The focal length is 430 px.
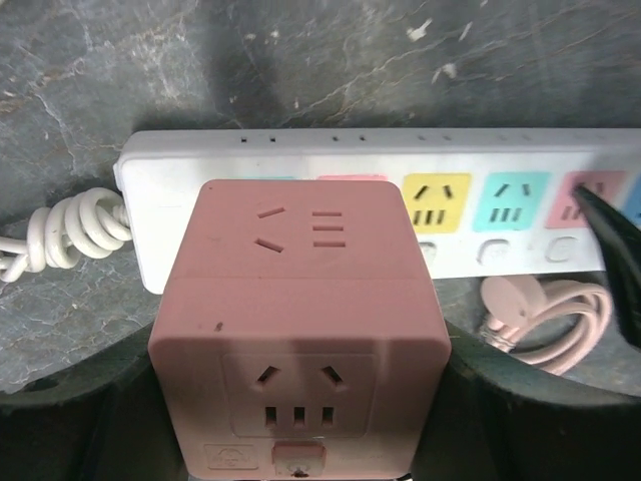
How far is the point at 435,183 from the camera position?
20.8cm

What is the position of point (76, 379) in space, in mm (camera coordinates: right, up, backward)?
(-41, -24, -72)

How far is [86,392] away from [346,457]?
6.3 cm

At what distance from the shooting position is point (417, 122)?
8.76 inches

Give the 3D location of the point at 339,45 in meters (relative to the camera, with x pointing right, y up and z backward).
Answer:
(0.008, 0.088, -0.195)

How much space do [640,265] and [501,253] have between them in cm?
7.0

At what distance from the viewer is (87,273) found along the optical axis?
24.2cm

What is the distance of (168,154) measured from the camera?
7.13 inches

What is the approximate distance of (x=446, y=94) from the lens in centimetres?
21.6

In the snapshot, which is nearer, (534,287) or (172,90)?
(172,90)

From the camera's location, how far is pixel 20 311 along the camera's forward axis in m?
0.249

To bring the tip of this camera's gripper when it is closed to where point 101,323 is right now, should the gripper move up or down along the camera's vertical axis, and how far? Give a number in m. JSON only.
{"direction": "down", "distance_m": 0.032}

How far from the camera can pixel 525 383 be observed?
2.78 inches

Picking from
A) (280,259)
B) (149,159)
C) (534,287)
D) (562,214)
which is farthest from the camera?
(534,287)

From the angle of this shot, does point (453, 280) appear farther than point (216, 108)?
Yes

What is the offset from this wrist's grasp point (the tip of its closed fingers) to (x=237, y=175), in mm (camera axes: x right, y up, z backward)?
(-30, 48, -42)

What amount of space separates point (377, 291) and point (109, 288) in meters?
0.209

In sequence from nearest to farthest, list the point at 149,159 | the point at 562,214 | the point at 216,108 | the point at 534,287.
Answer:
the point at 149,159 → the point at 216,108 → the point at 562,214 → the point at 534,287

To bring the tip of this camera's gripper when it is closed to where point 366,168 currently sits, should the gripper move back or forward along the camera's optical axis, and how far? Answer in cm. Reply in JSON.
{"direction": "forward", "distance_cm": 5.0}

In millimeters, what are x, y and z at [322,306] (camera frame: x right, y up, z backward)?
(0, -13, -87)

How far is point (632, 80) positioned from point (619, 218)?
0.086 m

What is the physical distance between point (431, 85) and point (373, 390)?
0.169 m

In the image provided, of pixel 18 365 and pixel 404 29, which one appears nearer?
pixel 404 29

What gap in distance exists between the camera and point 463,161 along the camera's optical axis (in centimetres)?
20.4

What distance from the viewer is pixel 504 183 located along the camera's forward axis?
0.705ft

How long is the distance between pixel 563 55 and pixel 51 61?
9.31 inches

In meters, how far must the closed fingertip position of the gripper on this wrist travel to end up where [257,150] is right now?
0.073
